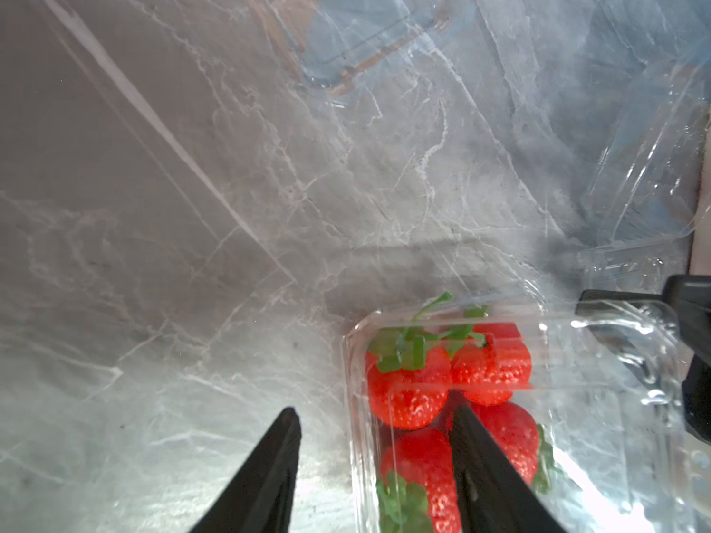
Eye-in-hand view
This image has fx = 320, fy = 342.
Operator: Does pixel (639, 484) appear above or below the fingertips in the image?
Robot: Below
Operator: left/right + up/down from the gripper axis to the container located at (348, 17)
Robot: 1.6 cm left; 11.0 cm up
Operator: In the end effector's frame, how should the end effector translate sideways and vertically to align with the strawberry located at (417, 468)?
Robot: 1.5 cm right; 4.7 cm down
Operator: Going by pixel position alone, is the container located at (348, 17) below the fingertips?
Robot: No
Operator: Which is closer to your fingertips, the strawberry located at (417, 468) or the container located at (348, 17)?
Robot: The strawberry
